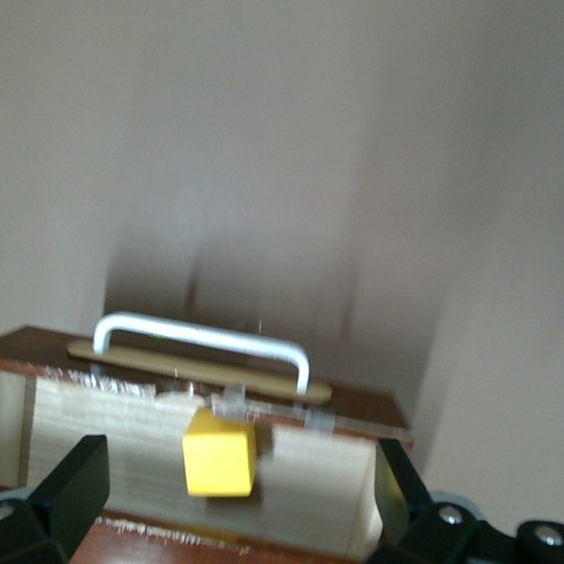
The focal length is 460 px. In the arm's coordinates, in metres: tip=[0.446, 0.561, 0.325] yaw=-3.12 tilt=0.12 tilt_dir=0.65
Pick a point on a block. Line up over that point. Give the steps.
Block: pixel (220, 452)
Spot straight below the gripper: (294, 282)
Gap right in the picture ≈ -0.047 m
Gap up in the picture ≈ -0.100 m
Picture right, in the arm's axes = (cos(yaw), sin(yaw)) = (cos(-3.12), sin(-3.12)) = (-1.000, -0.022)
Picture up, in the arm's axes = (-sin(yaw), cos(yaw)) = (0.022, -1.000)
Move = gap right · picture right + gap up · picture up = -0.047 · (-1.000, -0.022) + (-0.100) · (0.022, -1.000) = (0.045, 0.101) m
New position = tip + move = (0.446, 0.561) + (0.045, 0.101) = (0.491, 0.662) m
Distance to move = √(0.045² + 0.101²) = 0.111 m
Already lined up (within 0.02 m)? 0.111 ≥ 0.02, so no
